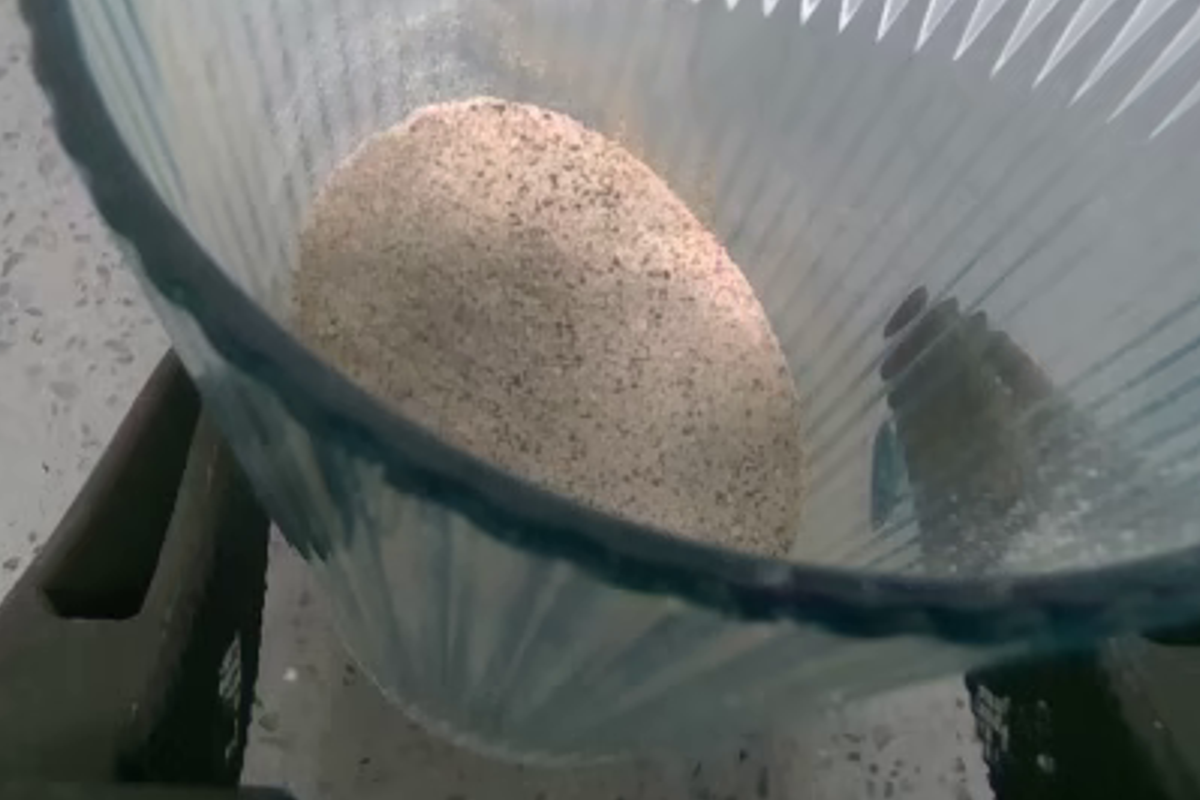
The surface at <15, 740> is 9.4 cm above the counter.
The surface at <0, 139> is 0.0 cm above the counter.
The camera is 17.0 cm above the counter.
